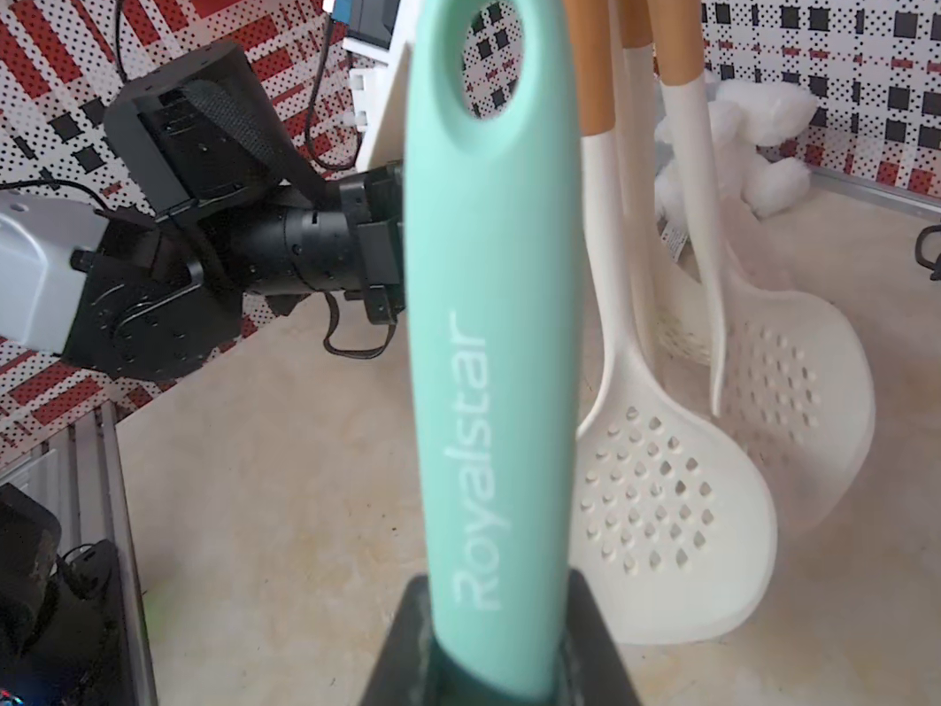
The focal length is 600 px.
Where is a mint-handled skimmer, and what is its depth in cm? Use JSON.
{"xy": [492, 329], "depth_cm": 7.0}
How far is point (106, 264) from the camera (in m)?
0.286
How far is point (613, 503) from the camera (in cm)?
29.5
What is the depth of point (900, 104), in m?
0.576
